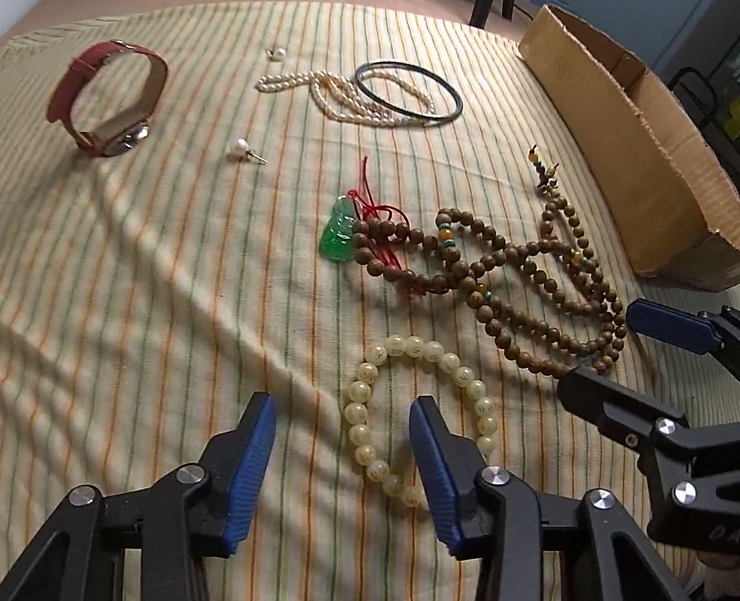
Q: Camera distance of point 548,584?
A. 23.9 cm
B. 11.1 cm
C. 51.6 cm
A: B
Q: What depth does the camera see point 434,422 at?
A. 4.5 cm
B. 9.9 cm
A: B
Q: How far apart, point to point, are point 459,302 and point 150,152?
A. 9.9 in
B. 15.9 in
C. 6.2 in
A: C
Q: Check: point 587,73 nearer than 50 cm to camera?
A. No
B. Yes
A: B
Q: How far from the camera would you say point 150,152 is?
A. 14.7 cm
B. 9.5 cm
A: A
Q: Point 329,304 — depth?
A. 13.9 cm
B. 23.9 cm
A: A
